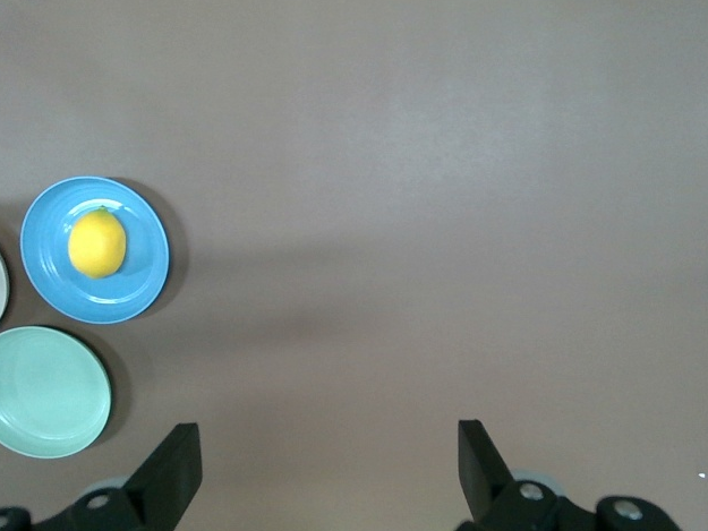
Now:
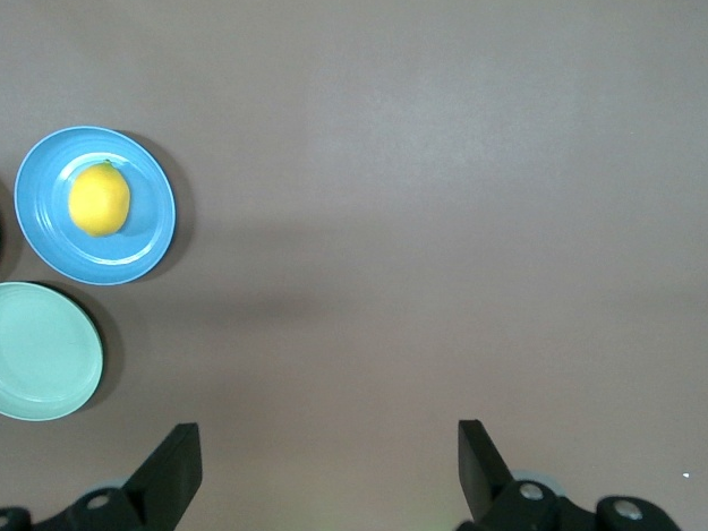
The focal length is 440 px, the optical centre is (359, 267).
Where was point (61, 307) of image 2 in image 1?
[69, 347]
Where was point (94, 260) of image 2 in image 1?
[97, 301]
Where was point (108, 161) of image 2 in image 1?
[103, 207]
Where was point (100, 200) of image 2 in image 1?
[97, 245]
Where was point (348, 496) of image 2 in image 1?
[357, 515]
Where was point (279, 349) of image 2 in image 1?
[277, 373]
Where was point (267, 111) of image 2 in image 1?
[248, 147]
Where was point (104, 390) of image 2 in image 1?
[114, 424]
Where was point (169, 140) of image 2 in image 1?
[159, 182]
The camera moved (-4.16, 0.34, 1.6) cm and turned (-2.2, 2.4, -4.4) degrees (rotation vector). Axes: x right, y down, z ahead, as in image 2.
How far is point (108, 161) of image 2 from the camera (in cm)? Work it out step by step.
Match in image 1: (103, 207)
Lens distortion: small
Without the rotation = (103, 207) rotated by (2.2, -2.4, 4.4) degrees = (82, 167)
Shift in x = 82 - 108 = -26 px
Pixels from centre = 82 - 359 = -277 px
Depth = (focal length × move right - pixels from centre × move ahead) / shift = (440 × (-4.16) - (-277) × 1.6) / (-26) = (-1830.4 - (-443.2)) / (-26) = -1387.2 / (-26) = 53.4 cm
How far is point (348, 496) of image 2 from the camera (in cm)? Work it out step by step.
Match in image 1: (357, 515)
Lens distortion: small
Without the rotation = (357, 515) rotated by (2.2, -2.4, 4.4) degrees = (321, 492)
Shift in x = 321 - 348 = -27 px
Pixels from centre = 321 - 359 = -38 px
Depth = (focal length × move right - pixels from centre × move ahead) / shift = (440 × (-4.16) - (-38) × 1.6) / (-27) = (-1830.4 - (-60.8)) / (-27) = -1769.6 / (-27) = 65.5 cm
